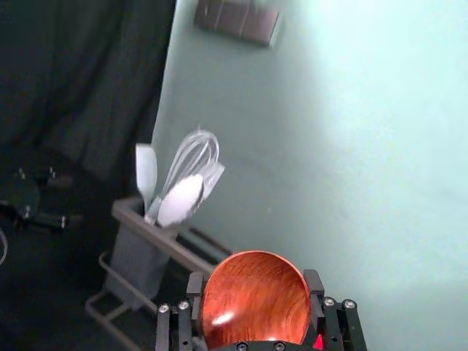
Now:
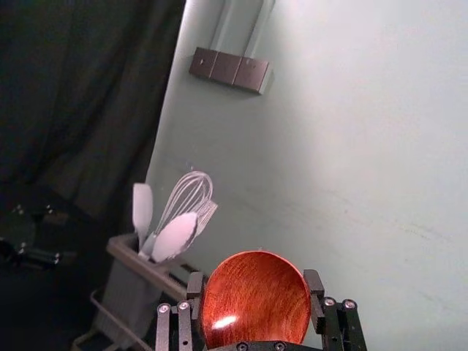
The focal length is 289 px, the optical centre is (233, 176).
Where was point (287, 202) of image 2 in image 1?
[297, 163]
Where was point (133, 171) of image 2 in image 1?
[139, 130]
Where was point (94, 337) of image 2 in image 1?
[105, 297]
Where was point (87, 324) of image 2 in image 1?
[98, 284]
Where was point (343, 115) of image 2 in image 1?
[359, 69]
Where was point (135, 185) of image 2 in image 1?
[138, 147]
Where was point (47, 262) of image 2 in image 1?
[54, 225]
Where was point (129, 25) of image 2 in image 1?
out of view
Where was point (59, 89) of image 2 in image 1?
[55, 43]
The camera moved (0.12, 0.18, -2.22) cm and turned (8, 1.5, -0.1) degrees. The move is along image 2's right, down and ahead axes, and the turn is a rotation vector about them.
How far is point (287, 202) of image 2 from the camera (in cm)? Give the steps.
In image 1: (297, 163)
Lens distortion: small
Corrected for the turn = (297, 163) rotated by (-8, -1.5, 0.1) degrees = (289, 204)
Parallax in x = 289 - 287 = 2 px, too small to triangulate
Depth ≈ 82.8 cm
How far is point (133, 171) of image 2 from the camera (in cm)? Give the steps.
In image 1: (139, 130)
Lens distortion: small
Corrected for the turn = (139, 130) rotated by (-8, -1.5, 0.1) degrees = (132, 170)
Parallax in x = 132 - 133 = -1 px, too small to triangulate
Depth ≈ 95.8 cm
